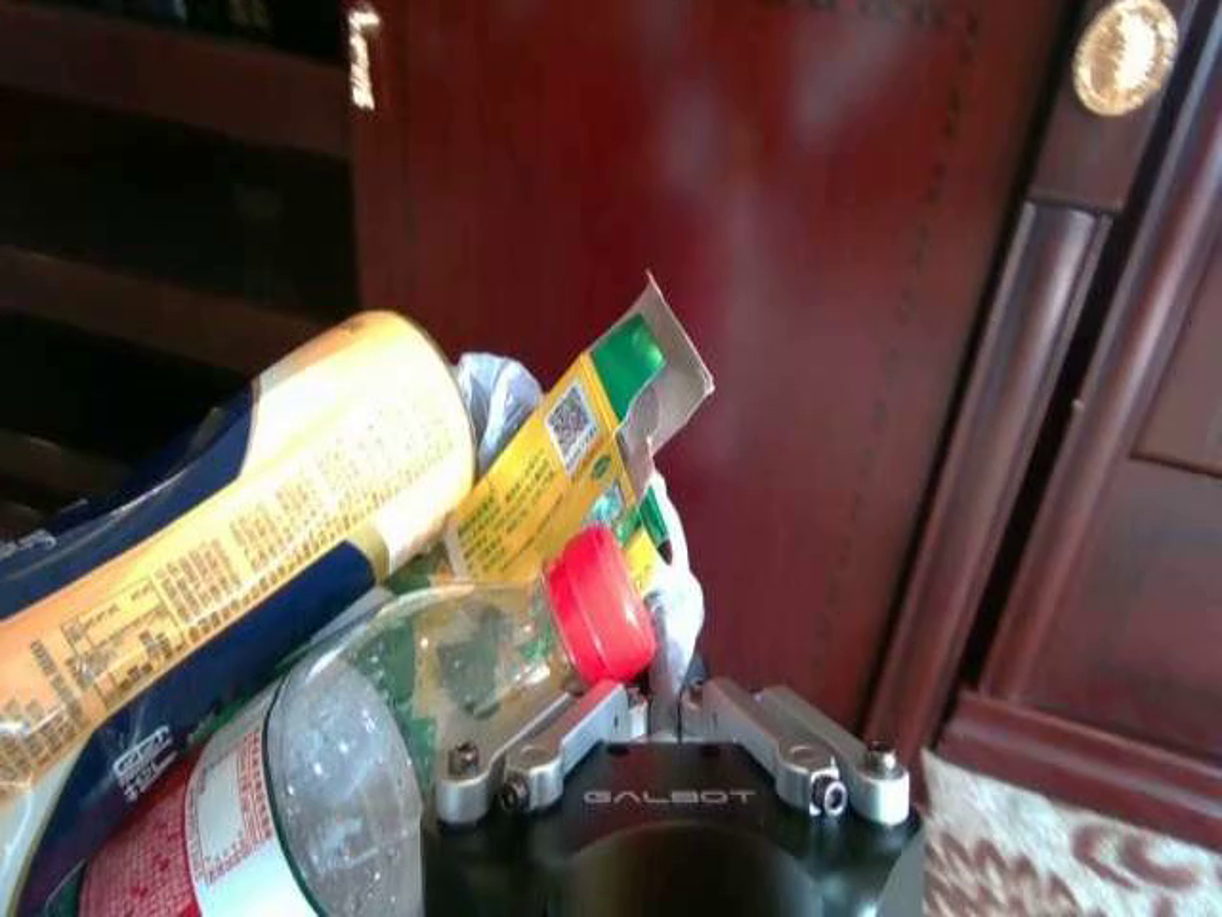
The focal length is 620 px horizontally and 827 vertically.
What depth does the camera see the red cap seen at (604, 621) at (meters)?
0.164 meters
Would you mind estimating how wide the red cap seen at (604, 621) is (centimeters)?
2.2 centimeters
